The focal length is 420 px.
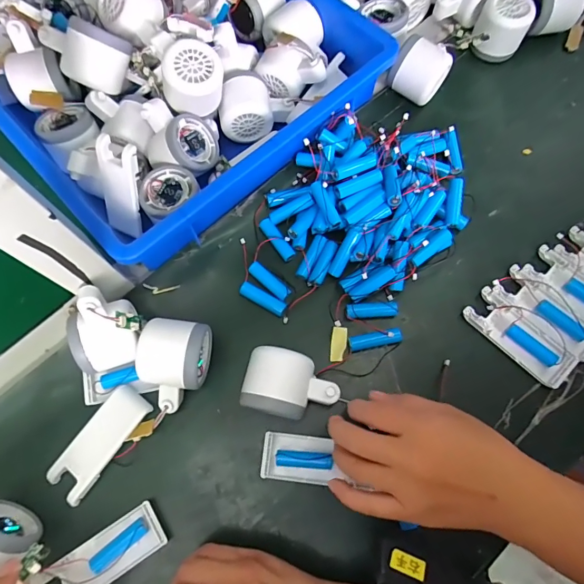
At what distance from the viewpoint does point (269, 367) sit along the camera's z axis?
35.5cm

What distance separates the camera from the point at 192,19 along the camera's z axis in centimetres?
42.7

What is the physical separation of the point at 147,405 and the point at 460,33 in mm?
586

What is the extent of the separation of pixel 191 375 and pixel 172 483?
11.2 centimetres

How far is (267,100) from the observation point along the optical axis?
0.46 metres

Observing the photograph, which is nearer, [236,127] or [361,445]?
[361,445]

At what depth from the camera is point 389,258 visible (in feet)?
1.38

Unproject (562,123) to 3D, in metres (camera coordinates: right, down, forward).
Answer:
(0.314, -0.195, 0.482)

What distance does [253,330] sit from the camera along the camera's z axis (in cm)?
41.6

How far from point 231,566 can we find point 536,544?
0.680 feet

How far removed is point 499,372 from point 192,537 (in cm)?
32.1

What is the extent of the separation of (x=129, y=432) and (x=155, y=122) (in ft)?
0.99

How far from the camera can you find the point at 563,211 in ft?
1.50

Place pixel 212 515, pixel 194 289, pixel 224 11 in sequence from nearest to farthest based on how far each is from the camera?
pixel 212 515 → pixel 194 289 → pixel 224 11

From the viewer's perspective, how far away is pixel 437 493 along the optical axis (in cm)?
27.4

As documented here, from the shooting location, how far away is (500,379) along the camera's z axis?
39.6 cm

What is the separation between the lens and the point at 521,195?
466 millimetres

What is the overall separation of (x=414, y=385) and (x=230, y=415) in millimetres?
177

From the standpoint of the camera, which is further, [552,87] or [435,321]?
[552,87]

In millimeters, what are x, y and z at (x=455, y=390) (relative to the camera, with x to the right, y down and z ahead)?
(154, 93, 392)

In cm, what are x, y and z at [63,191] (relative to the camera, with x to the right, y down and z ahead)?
(-21.2, -9.3, 38.5)

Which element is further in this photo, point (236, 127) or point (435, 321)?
point (236, 127)

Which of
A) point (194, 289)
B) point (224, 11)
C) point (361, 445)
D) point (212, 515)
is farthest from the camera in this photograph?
point (224, 11)
